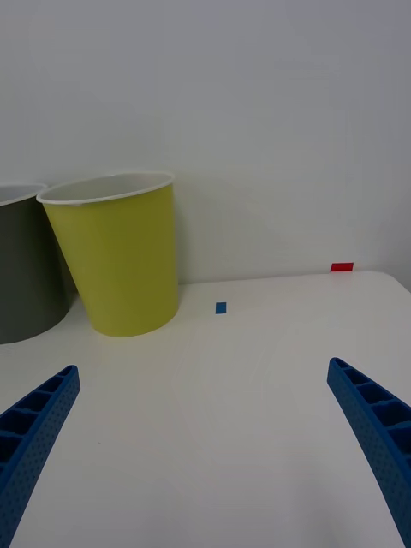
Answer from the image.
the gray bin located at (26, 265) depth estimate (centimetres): 52
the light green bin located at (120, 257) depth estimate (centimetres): 47
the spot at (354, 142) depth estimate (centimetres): 57
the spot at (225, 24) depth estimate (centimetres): 50
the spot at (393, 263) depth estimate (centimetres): 67
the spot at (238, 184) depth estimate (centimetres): 61
